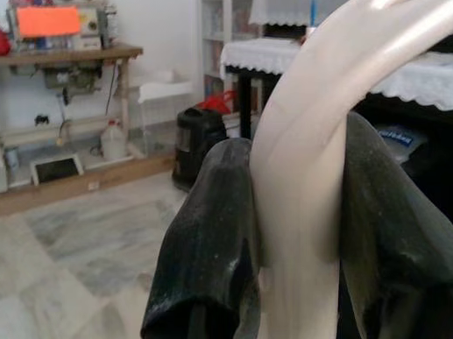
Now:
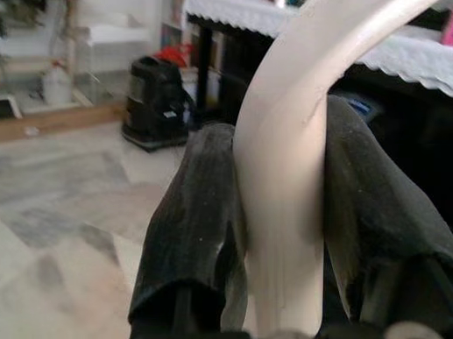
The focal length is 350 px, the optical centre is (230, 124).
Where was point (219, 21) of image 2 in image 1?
[254, 69]
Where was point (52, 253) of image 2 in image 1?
[114, 302]
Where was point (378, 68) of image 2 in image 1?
[413, 100]
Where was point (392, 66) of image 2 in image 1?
[427, 96]
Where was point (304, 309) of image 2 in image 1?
on the gripper
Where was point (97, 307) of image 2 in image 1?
out of view
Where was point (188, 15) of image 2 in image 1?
[226, 66]
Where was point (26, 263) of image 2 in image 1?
[92, 312]
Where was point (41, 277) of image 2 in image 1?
[106, 325]
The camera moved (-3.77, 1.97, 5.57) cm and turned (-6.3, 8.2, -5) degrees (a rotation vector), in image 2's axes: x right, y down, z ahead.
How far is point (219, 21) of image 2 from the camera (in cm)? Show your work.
Same point in image 1: (254, 69)
Lens distortion: small
With the camera's turn undone = (254, 69) rotated by (6.3, -8.2, 5) degrees = (210, 29)
Shift in x = 210 − 219 = -9 px, too small to triangulate
Depth by eye ≈ 145.4 cm
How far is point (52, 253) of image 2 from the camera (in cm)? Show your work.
Same point in image 1: (114, 302)
Lens distortion: small
With the camera's turn undone = (114, 302) rotated by (6.3, -8.2, 5) degrees = (48, 252)
Shift in x = 48 − 52 = -4 px, too small to triangulate
Depth by eye ≈ 98.9 cm
